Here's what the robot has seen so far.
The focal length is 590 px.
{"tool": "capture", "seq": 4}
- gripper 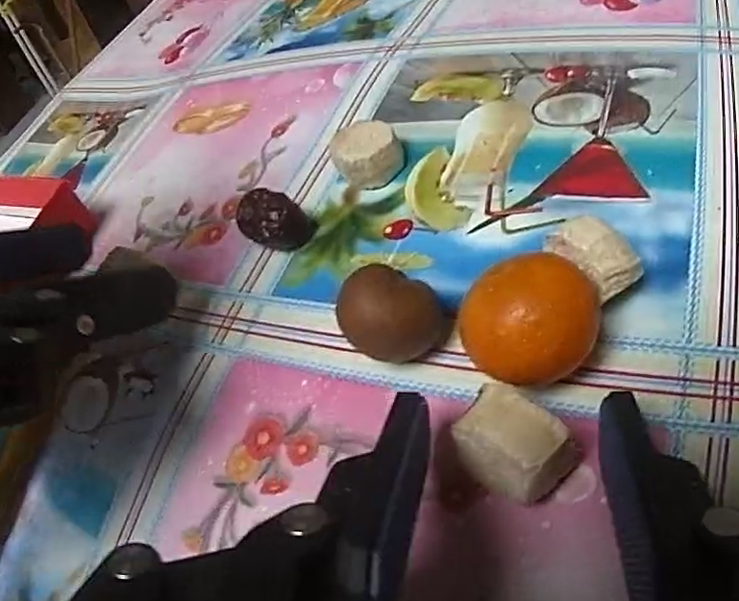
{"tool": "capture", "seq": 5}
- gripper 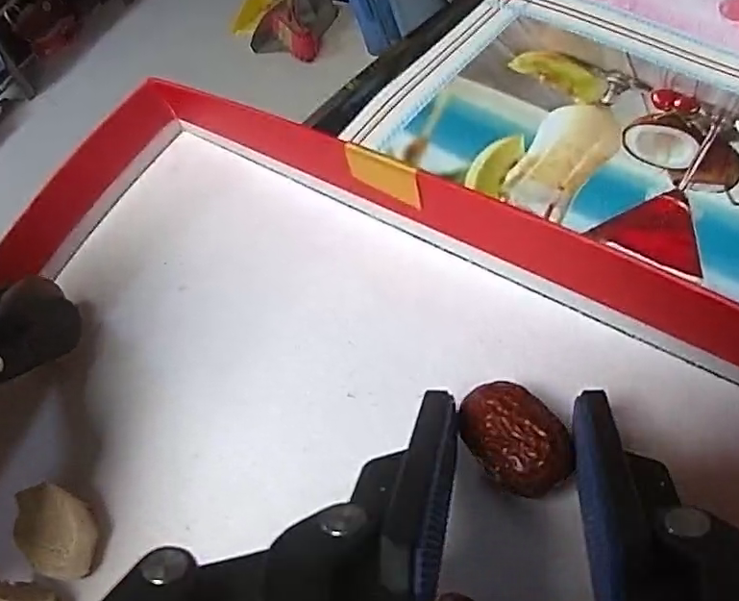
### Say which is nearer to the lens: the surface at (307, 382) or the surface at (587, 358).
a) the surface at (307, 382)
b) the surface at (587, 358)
b

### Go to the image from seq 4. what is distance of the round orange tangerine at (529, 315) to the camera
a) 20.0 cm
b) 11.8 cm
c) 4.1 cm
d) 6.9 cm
b

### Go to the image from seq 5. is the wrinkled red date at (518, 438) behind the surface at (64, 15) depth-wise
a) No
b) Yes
a

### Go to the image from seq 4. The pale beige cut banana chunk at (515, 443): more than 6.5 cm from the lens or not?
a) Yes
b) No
a

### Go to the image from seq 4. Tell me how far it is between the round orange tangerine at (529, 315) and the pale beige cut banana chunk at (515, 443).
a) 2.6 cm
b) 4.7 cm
a

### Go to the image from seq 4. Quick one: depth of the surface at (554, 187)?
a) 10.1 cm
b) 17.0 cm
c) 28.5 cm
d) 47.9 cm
b

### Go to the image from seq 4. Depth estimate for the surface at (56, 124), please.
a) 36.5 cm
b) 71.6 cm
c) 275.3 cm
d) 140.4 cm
a

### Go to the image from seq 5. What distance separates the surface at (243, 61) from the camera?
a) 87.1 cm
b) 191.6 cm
b

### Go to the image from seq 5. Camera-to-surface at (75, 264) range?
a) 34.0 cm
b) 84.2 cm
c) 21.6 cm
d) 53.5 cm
c

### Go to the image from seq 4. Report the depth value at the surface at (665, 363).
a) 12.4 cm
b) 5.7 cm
a

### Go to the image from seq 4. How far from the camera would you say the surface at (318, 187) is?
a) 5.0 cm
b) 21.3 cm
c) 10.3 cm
b

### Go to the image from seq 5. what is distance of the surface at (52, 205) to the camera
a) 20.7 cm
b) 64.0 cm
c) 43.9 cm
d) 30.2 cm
a

